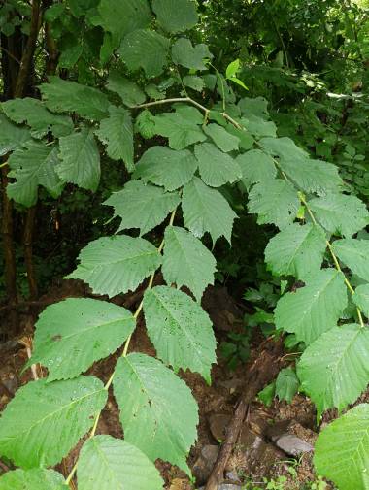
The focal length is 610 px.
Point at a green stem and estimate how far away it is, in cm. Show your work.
Position in the image: (125, 347)
Edges: (69, 483), (176, 208)
Size in the image = √((176 - 69)² + (483 - 208)²) = 295 px
Actual size ≈ 33.8 cm
Depth = focal length × actual size / size in the image = 610 × 33.8 / 295 = 69.9 cm
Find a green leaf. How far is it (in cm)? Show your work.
Position in the image: (155, 408)
Edges: (128, 355), (188, 473)
Size in the image = √((188 - 128)² + (473 - 355)²) = 132 px
Actual size ≈ 14.5 cm
Depth = focal length × actual size / size in the image = 610 × 14.5 / 132 = 67.0 cm
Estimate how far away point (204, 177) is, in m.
0.903
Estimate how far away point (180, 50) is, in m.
1.056
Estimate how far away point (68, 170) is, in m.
0.914
